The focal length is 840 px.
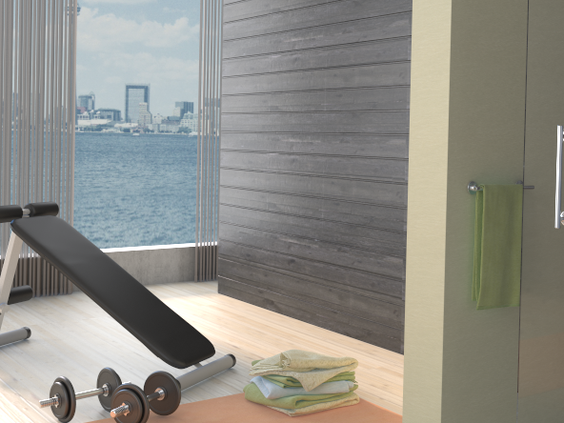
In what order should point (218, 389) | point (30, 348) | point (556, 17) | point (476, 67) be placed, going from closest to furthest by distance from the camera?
point (556, 17) < point (476, 67) < point (218, 389) < point (30, 348)

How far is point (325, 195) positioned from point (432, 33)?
216cm

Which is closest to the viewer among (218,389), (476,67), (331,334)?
(476,67)

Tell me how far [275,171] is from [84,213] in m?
30.7

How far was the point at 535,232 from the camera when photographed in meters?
2.52

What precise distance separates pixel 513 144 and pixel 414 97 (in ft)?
1.31

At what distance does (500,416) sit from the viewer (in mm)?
3033

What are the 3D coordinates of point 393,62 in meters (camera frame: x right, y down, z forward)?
(0.59, -0.78, 4.36)

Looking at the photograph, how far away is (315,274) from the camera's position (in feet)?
16.5

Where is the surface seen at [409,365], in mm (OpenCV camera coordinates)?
(451, 543, 3000)

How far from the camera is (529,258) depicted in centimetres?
254

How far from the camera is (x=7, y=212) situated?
4.19 meters

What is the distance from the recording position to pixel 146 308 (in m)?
4.06

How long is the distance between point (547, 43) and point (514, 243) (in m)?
0.77

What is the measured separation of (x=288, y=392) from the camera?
11.3 ft

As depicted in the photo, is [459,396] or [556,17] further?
[459,396]

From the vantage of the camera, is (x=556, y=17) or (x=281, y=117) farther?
(x=281, y=117)

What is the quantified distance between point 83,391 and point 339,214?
173cm

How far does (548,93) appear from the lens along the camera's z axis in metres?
2.45

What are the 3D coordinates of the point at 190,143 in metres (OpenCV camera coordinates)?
(-3.74, -2.81, 34.97)

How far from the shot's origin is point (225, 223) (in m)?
5.95

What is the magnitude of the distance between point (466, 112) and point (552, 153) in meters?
0.44
